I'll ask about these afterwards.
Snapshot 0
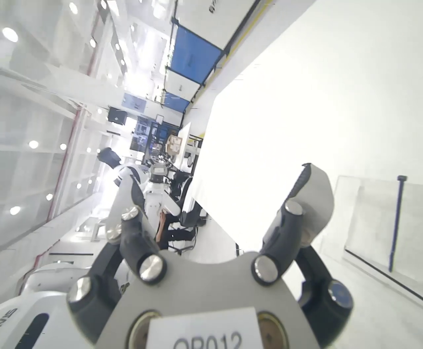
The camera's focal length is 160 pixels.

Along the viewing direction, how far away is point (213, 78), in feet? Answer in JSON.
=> {"result_ft": 10.5}
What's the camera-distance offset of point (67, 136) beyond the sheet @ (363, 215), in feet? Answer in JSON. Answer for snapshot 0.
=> {"result_ft": 16.2}
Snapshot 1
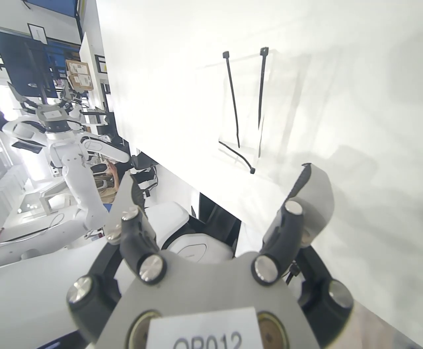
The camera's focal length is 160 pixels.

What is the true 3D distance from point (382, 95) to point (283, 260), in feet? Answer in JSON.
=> {"result_ft": 0.4}
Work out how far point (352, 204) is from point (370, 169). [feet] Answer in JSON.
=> {"result_ft": 0.1}
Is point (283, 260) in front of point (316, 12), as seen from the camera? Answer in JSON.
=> {"result": true}
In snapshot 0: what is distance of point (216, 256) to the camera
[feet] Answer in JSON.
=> {"result_ft": 5.8}
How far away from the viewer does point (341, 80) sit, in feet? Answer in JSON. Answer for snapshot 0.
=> {"result_ft": 0.8}
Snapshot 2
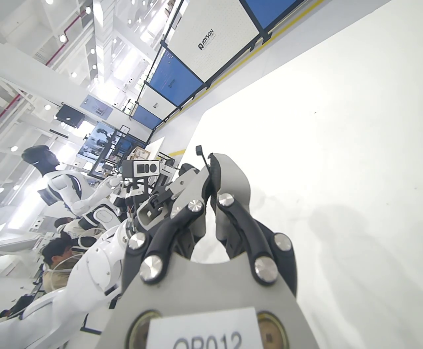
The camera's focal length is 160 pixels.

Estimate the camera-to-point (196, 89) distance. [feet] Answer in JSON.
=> {"result_ft": 9.9}
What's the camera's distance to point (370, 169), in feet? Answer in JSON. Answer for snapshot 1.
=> {"result_ft": 0.4}
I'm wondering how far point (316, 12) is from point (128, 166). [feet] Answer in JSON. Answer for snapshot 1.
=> {"result_ft": 8.2}
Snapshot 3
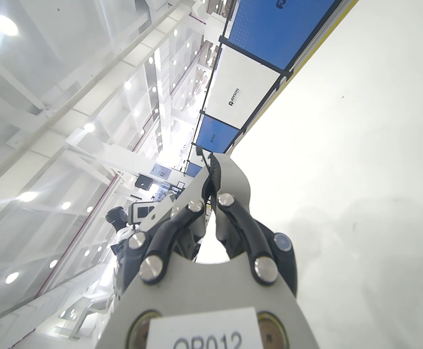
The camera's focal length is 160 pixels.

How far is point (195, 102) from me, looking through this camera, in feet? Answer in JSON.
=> {"result_ft": 24.1}
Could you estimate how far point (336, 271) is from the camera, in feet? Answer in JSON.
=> {"result_ft": 0.4}
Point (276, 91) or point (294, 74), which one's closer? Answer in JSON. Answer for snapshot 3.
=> {"result": "point (294, 74)"}
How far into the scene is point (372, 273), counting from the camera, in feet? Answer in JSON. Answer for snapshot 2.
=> {"result_ft": 0.5}
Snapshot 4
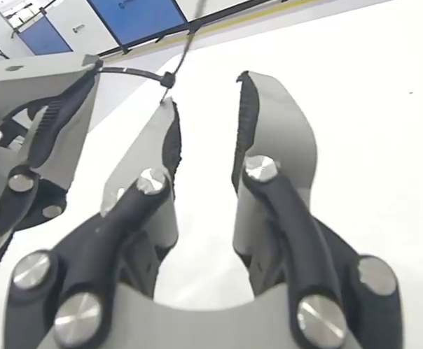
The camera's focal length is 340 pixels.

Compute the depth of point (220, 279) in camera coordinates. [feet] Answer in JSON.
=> {"result_ft": 0.9}
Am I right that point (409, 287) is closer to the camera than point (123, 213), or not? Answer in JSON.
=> {"result": false}
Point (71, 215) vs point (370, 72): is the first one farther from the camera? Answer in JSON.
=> {"result": true}
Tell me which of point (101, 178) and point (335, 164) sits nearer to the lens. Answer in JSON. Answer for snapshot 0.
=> {"result": "point (335, 164)"}
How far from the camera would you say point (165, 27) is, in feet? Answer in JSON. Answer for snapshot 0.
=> {"result_ft": 16.0}
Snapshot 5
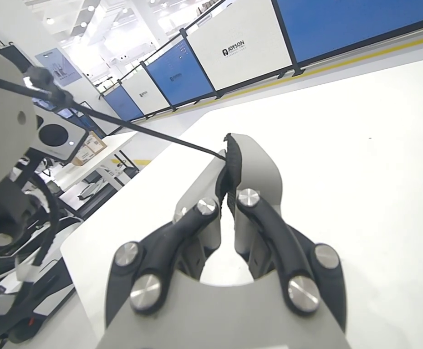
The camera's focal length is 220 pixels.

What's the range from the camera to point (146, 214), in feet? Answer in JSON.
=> {"result_ft": 1.4}
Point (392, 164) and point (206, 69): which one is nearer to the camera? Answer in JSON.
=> {"result": "point (392, 164)"}
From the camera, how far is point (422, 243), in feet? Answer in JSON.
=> {"result_ft": 0.5}
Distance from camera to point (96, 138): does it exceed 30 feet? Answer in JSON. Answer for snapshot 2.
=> {"result": false}
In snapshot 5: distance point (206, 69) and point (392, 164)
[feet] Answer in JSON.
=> {"result_ft": 9.8}
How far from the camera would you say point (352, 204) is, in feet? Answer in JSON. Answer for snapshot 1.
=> {"result_ft": 0.4}
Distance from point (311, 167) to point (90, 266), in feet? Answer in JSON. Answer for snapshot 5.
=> {"result_ft": 1.3}
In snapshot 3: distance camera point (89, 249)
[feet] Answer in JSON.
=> {"result_ft": 20.1}
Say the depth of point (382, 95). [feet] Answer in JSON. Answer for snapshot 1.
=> {"result_ft": 0.3}
